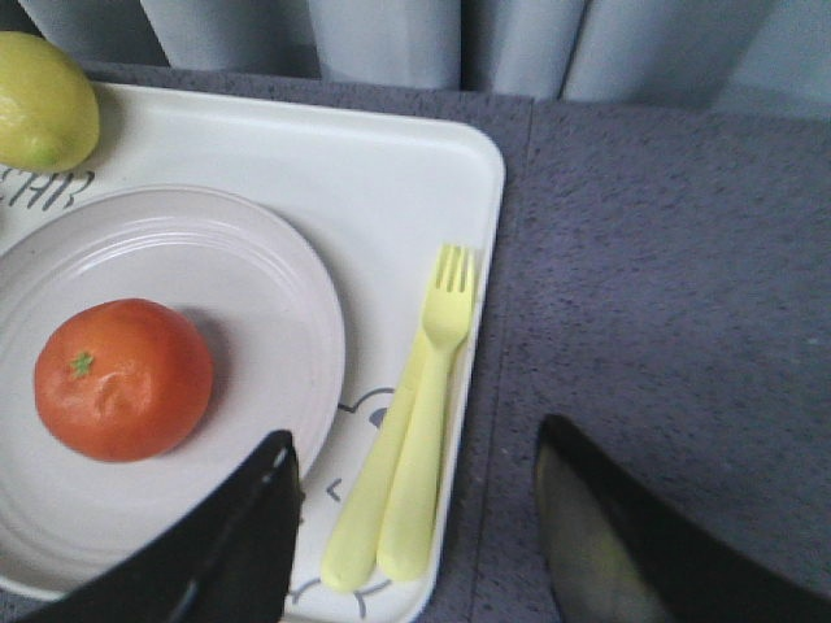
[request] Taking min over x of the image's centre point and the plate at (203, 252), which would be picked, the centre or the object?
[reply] the object
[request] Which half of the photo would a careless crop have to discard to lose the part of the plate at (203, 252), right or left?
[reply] left
